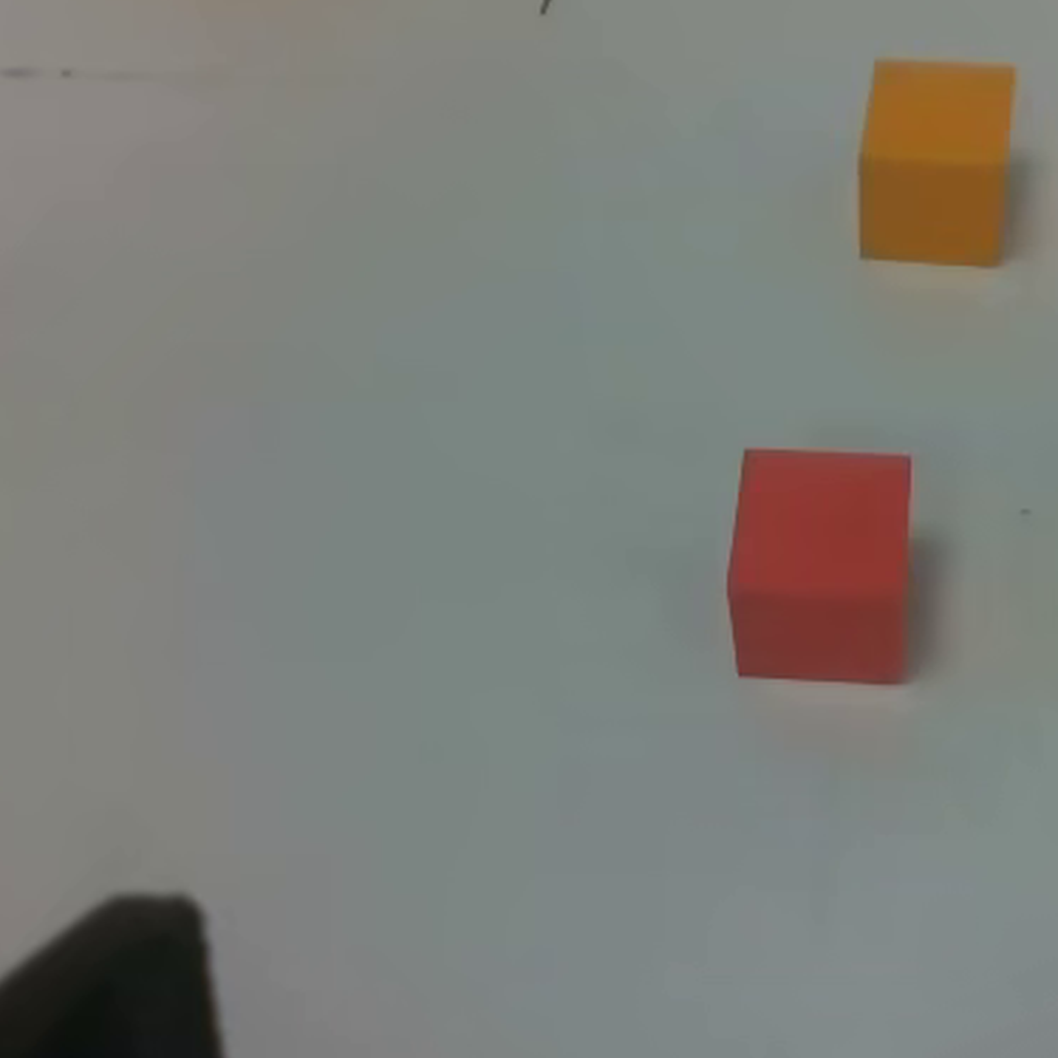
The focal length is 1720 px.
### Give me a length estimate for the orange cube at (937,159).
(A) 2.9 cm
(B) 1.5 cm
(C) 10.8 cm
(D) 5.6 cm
(D)

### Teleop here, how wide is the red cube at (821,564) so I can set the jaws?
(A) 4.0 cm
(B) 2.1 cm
(A)

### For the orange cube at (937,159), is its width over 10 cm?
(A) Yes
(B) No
(B)

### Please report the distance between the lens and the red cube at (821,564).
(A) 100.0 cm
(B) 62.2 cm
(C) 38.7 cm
(C)

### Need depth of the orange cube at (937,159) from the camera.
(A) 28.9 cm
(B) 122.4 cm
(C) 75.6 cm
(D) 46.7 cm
(D)

